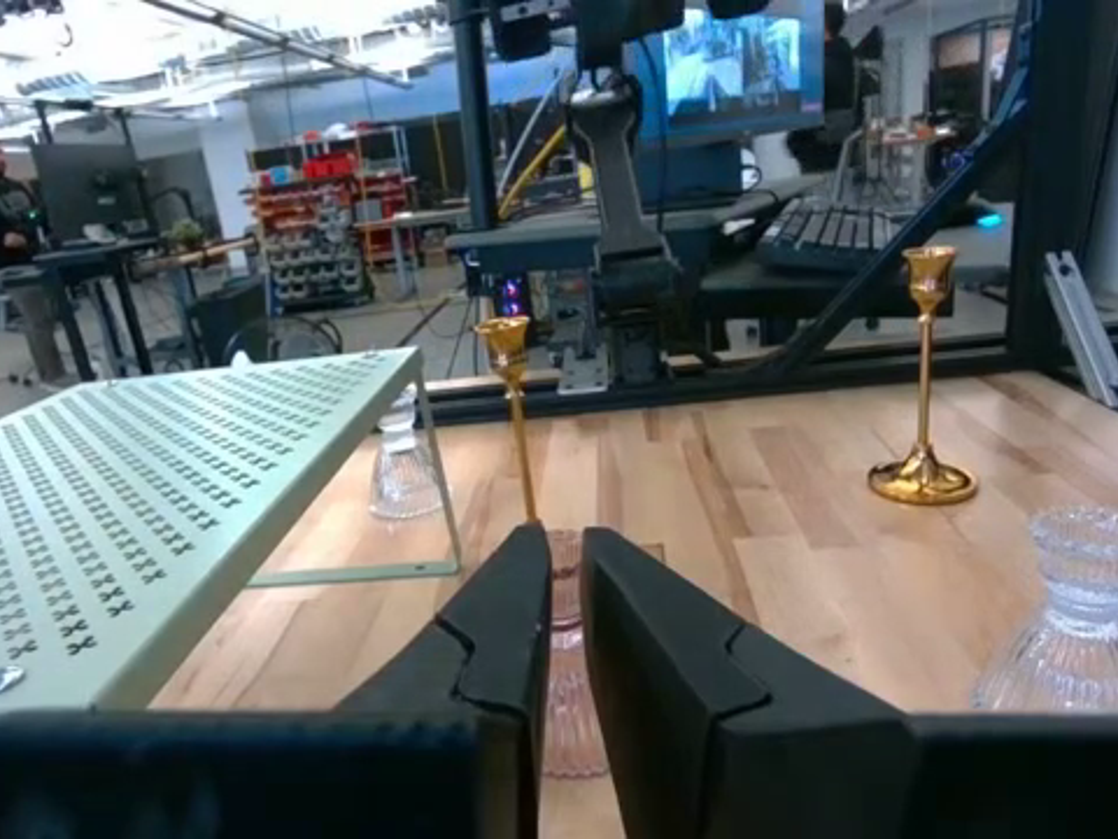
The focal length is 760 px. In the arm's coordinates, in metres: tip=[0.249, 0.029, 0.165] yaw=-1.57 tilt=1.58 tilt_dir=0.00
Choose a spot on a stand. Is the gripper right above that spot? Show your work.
Stand: pixel (50, 525)
Going straight down, the gripper lands at: (595, 785)
Error right in the picture ≈ -0.161 m
Error up in the picture ≈ 0.120 m
Picture right, in the arm's axes = (cos(yaw), sin(yaw)) = (cos(-1.57), sin(-1.57)) = (0.001, -1.000)
Picture up, in the arm's axes = (-sin(yaw), cos(yaw)) = (1.000, 0.001)
Move = error right * picture right + error up * picture up = -0.161 * (0.001, -1.000) + 0.120 * (1.000, 0.001) = (0.120, 0.161) m
Target = tip + move = (0.249, 0.029) + (0.120, 0.161) = (0.369, 0.190) m
Length of the move = sqrt(0.120^2 + 0.161^2) = 0.201 m
Lined up (within 0.02 m)? 0.201 >= 0.02, so no
